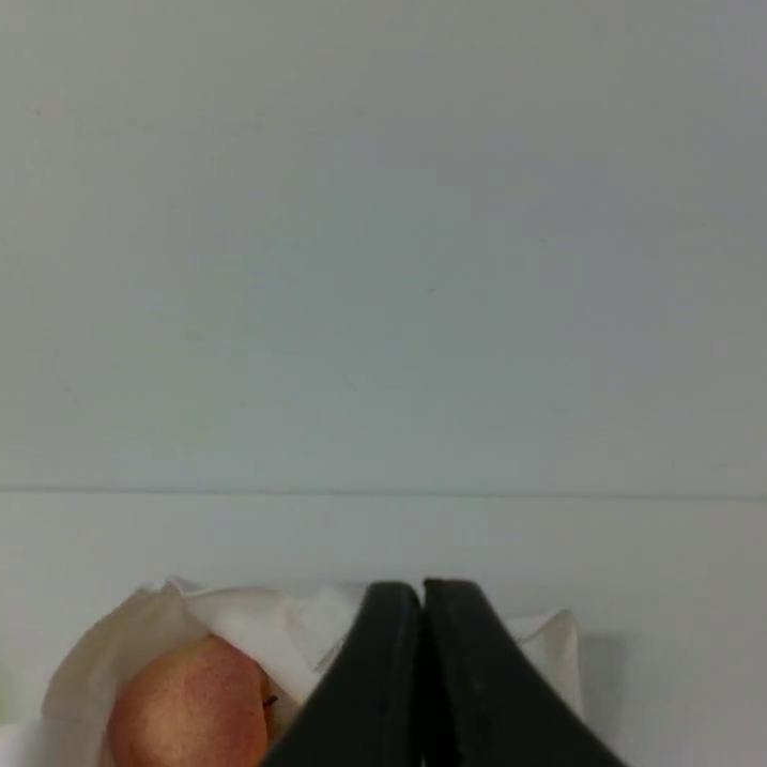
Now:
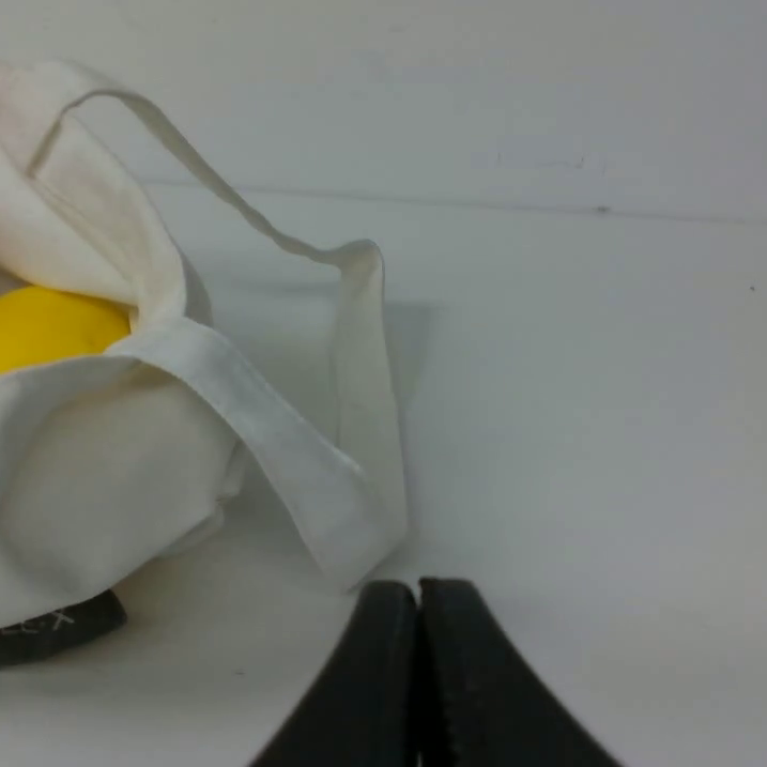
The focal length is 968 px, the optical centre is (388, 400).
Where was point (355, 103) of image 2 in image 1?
[546, 430]
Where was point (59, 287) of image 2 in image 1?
hidden
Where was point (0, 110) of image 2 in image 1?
[292, 618]
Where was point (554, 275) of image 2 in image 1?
[732, 589]
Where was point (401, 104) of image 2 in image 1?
[586, 429]
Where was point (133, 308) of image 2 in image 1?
hidden
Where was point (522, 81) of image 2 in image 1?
[694, 409]
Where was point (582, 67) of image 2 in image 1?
[749, 398]
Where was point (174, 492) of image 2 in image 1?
out of view
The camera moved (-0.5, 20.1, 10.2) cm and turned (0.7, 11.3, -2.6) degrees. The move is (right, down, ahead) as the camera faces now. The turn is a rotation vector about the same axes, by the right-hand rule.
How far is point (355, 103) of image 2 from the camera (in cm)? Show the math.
Same point in image 1: (546, 430)
Lens distortion: small
Without the rotation = (546, 430) rotated by (-0.7, -11.3, 2.6) degrees = (352, 444)
Disparity in y = 444 − 103 = 341 px
Pixels from centre = 444 − 400 = 44 px
Depth = (focal length × move down − pixels from centre × move ahead) / disparity = (968 × 20.1 − 44 × 10.2) / 341 = (19456.8 − 448.8) / 341 = 19008 / 341 = 55.7 cm
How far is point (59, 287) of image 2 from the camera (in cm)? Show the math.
Same point in image 1: hidden, so can't triangulate
Depth ≈ 35.2 cm
